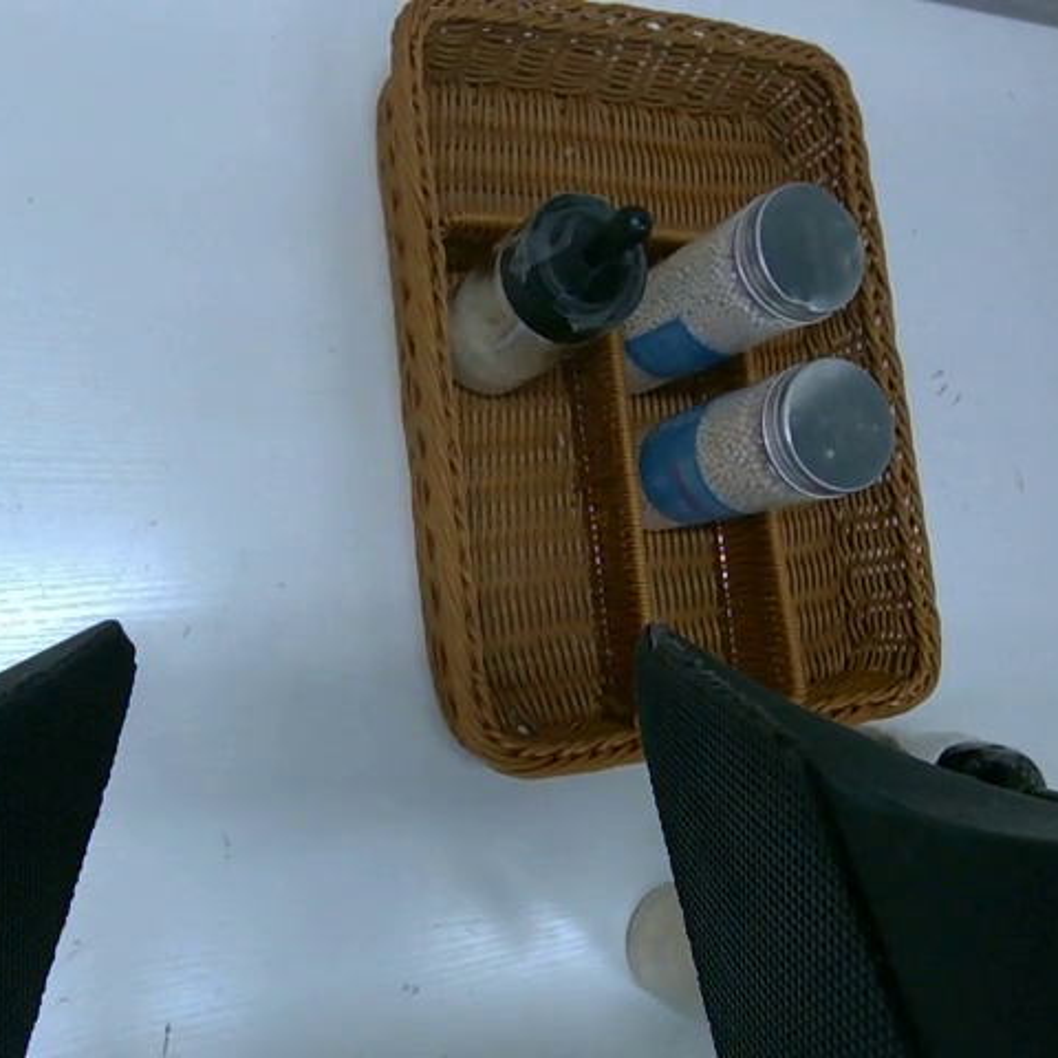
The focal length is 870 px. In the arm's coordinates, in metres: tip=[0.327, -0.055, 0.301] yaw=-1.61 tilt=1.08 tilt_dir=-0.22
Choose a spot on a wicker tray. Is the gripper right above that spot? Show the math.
Wicker tray: at (516, 100)
Where the gripper would land: (209, 666)
Error right in the image ≈ 0.156 m
Error up in the image ≈ 0.325 m
Image right, in the arm's axes = (cos(yaw), sin(yaw)) = (cos(-1.61), sin(-1.61)) = (-0.039, -0.999)
Image up, in the arm's axes = (-sin(yaw), cos(yaw)) = (0.999, -0.039)
Move = error right · image right + error up · image up = 0.156 · (-0.039, -0.999) + 0.325 · (0.999, -0.039) = (0.319, -0.169) m
New position = tip + move = (0.327, -0.055) + (0.319, -0.169) = (0.646, -0.224) m
Length of the move = √(0.319² + (-0.169)²) = 0.361 m
Lined up (within 0.02 m)? 0.361 ≥ 0.02, so no
